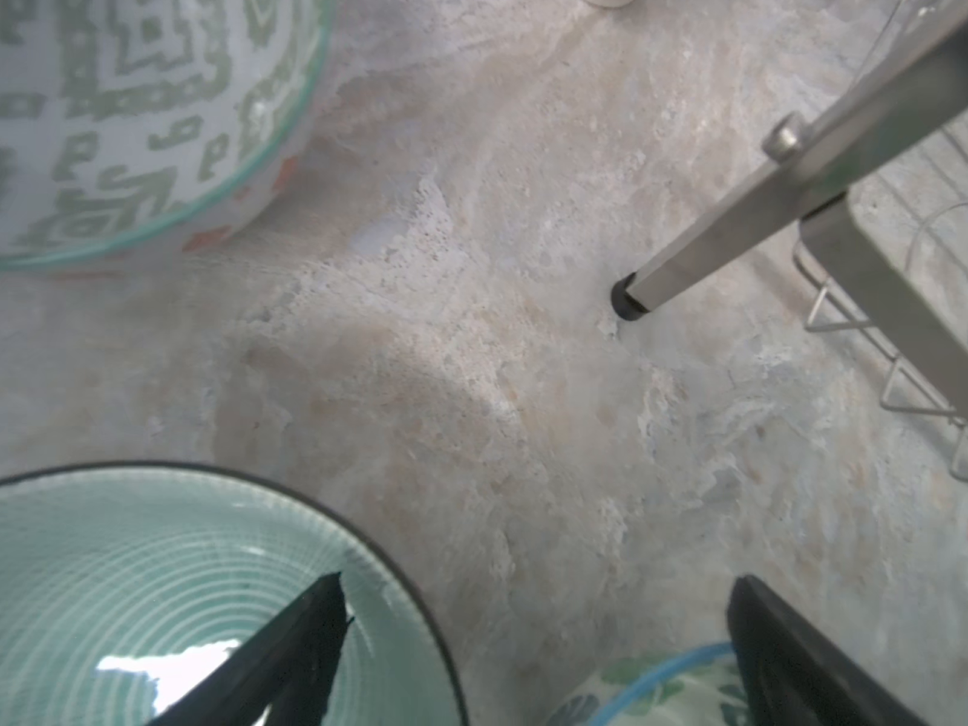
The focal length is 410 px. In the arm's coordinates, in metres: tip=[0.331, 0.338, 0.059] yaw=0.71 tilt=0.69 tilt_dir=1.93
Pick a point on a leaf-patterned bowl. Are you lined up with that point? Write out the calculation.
Leaf-patterned bowl: at (152, 99)
Where the gripper would land, going straight down: (497, 548)
Error right in the image ≈ -0.104 m
Error up in the image ≈ 0.125 m
Image right, in the arm's axes = (cos(yaw), sin(yaw)) = (cos(0.71), sin(0.71)) = (0.758, 0.652)
Image up, in the arm's axes = (-sin(yaw), cos(yaw)) = (-0.652, 0.758)
Move = error right × image right + error up × image up = -0.104 × (0.758, 0.652) + 0.125 × (-0.652, 0.758) = (-0.160, 0.027) m
New position = tip + move = (0.331, 0.338) + (-0.160, 0.027) = (0.171, 0.365) m
Length of the move = √((-0.160)² + 0.027²) = 0.162 m
Lined up (within 0.02 m)? 0.162 ≥ 0.02, so no
